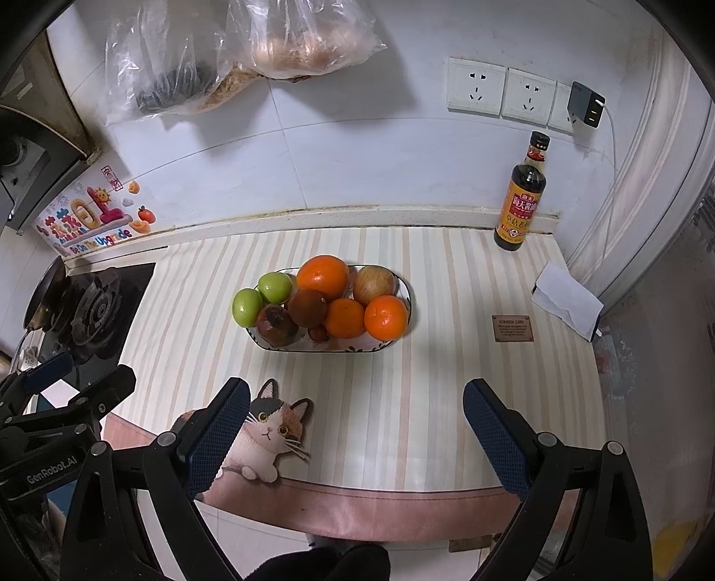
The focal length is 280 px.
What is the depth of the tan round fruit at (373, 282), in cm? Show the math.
Real size ≈ 6.6 cm
Edges: (353, 291), (393, 274)
Size in the image = √((393 − 353)² + (291 − 274)²) = 43 px
Depth = focal length × real size ÷ size in the image = 280 × 6.6 ÷ 43 = 43.0 cm
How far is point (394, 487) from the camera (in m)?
0.316
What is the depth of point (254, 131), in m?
0.383
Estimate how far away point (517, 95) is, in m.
0.276
